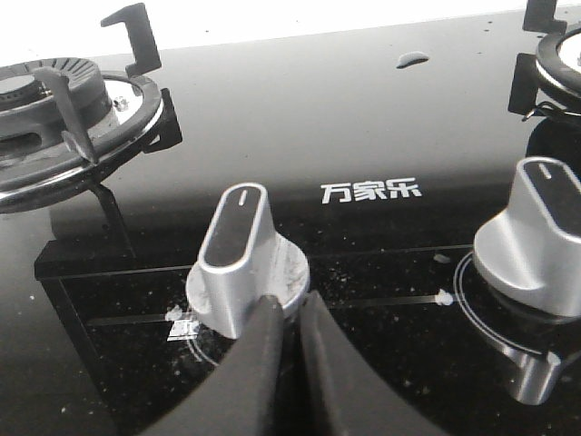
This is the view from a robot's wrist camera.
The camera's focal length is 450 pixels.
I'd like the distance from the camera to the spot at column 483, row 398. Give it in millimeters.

128mm.

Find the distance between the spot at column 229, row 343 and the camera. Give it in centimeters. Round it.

16cm.

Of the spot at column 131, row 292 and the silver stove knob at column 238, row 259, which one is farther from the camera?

The spot at column 131, row 292.

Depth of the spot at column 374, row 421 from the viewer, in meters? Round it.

0.06m.

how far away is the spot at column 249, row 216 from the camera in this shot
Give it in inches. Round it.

6in.

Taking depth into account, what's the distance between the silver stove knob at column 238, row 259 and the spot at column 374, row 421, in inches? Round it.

3in.

